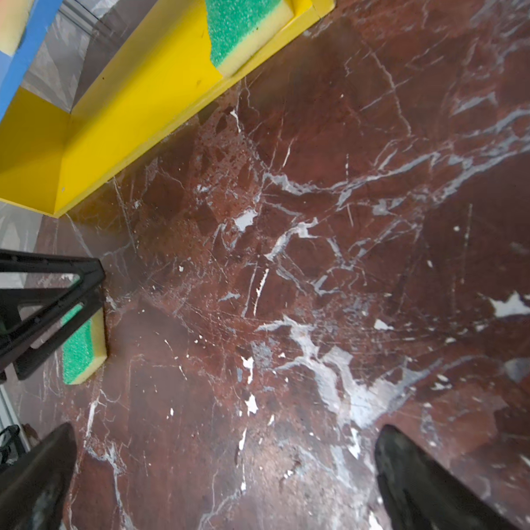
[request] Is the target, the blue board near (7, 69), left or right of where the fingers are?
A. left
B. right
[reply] A
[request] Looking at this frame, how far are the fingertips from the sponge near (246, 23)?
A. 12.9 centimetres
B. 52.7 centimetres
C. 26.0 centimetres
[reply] C
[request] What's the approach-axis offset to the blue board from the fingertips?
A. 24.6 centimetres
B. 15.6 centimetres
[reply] A
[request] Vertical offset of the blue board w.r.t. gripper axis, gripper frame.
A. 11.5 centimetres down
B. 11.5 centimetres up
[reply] B
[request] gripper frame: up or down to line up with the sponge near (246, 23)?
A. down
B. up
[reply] B
